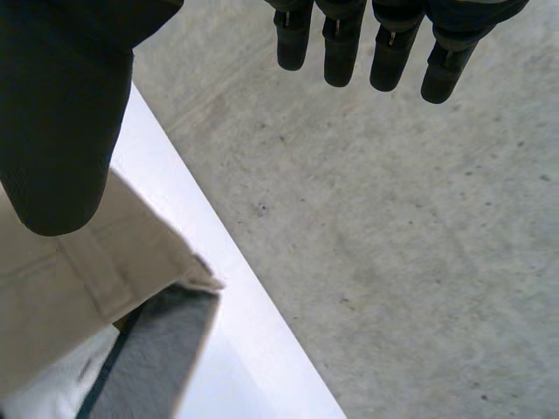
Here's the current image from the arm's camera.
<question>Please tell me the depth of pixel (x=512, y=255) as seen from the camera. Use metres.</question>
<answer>0.469 metres.</answer>
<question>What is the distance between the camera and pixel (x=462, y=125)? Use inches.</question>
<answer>18.6 inches.</answer>
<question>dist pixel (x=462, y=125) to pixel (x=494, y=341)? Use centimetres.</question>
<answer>31.3 centimetres.</answer>
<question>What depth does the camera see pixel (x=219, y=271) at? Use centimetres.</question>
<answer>49.5 centimetres.</answer>
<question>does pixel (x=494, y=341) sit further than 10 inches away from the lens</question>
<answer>Yep.</answer>
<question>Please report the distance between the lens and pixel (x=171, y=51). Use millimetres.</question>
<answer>596 millimetres.</answer>
